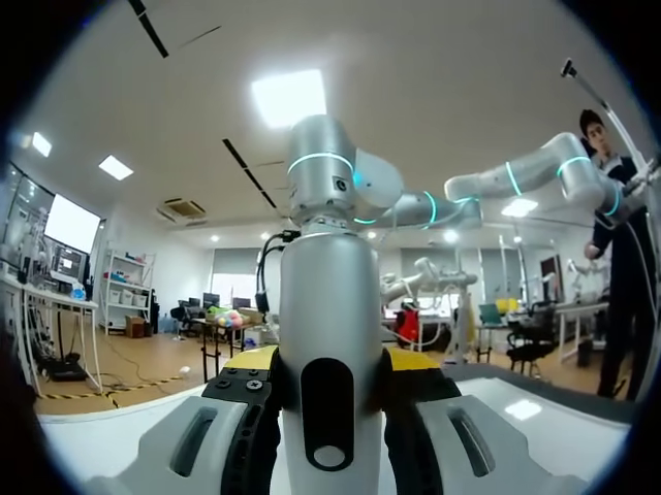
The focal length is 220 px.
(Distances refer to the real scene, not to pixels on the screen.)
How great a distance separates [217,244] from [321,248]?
5.79 m

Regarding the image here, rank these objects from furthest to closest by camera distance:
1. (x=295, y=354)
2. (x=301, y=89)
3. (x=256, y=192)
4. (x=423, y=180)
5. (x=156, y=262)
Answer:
(x=156, y=262) > (x=256, y=192) > (x=423, y=180) > (x=301, y=89) > (x=295, y=354)

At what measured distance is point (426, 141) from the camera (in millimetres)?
2036

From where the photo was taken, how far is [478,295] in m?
4.24

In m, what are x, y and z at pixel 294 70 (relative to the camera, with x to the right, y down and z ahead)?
(-0.333, -1.512, 1.283)

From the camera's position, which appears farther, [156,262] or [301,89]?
[156,262]

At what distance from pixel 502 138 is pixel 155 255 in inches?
246.50

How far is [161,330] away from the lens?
350.2 centimetres

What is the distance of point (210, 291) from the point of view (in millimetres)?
4961

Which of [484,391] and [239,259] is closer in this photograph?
[484,391]

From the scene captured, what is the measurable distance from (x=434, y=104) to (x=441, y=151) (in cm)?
72.0

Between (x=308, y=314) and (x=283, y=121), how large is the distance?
2.17m

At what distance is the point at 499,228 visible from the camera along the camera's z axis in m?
3.79

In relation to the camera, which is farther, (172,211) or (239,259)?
(239,259)

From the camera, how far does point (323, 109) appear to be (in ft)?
5.45

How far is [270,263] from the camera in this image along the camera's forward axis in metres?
4.96

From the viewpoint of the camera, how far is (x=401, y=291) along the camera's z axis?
4.627ft

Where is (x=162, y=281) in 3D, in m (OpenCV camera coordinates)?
(-3.910, 0.578, 3.781)

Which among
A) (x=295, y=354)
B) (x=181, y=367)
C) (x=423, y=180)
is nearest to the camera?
(x=295, y=354)

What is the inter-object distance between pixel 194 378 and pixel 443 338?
434.7cm

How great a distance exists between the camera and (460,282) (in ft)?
5.45

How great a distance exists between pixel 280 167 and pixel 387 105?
154.4 cm

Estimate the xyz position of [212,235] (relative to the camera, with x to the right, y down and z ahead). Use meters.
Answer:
(-2.835, -0.456, 4.443)
